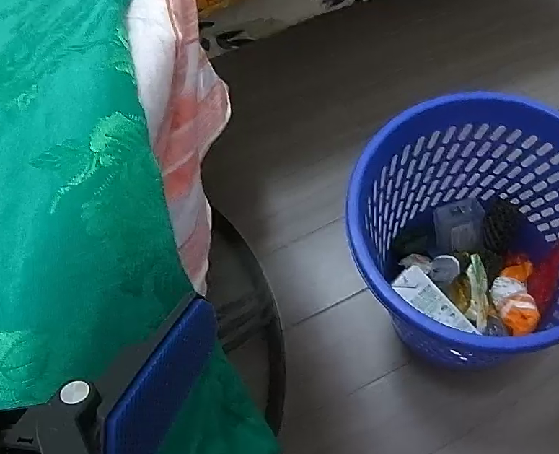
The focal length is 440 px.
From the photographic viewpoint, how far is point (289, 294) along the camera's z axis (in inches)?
24.29

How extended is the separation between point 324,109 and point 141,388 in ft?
2.372

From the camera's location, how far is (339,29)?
2.808 feet

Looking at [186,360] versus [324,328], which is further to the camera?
[324,328]

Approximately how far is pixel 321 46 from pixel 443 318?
2.024 ft

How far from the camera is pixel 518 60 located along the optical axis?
70.9cm

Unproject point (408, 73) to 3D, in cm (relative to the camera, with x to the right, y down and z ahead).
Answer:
(23.1, -28.1, 75.3)

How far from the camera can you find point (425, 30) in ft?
2.625

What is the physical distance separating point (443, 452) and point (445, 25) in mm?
786

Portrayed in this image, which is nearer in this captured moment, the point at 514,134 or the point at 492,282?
the point at 514,134

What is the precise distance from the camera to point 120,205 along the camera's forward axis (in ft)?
0.466

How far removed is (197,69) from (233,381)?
0.667ft

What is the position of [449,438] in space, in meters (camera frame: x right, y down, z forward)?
(0.193, 0.270, 0.478)

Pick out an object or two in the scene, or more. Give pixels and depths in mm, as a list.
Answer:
- blue basket (489, 229): 497 mm
- trash (474, 276): 469 mm

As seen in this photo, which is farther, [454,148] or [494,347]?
[454,148]

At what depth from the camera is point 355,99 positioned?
0.752 m

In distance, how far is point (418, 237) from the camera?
1.748 feet

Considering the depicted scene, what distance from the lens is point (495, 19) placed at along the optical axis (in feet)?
2.555
